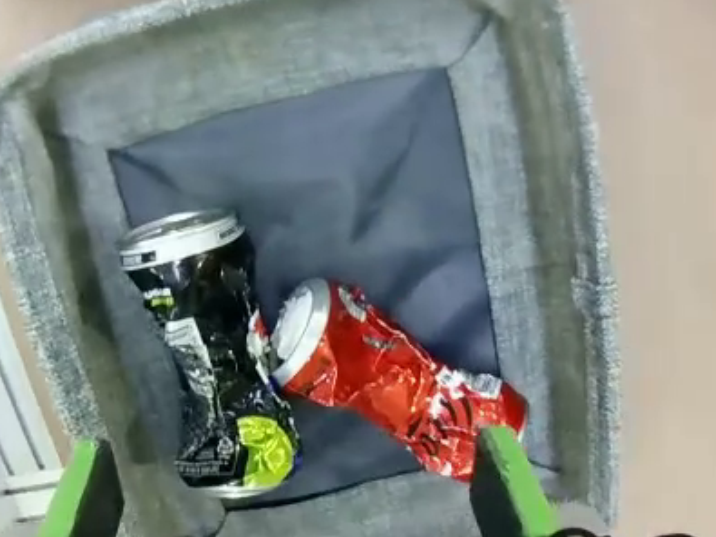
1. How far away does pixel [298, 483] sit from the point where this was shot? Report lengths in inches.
13.3 inches
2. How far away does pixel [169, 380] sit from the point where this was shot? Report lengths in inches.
12.3 inches
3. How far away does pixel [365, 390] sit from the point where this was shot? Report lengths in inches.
11.3 inches
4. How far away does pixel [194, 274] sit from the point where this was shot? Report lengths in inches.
9.6 inches
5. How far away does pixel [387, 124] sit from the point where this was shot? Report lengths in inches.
11.6 inches
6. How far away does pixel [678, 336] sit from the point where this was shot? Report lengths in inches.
14.0 inches
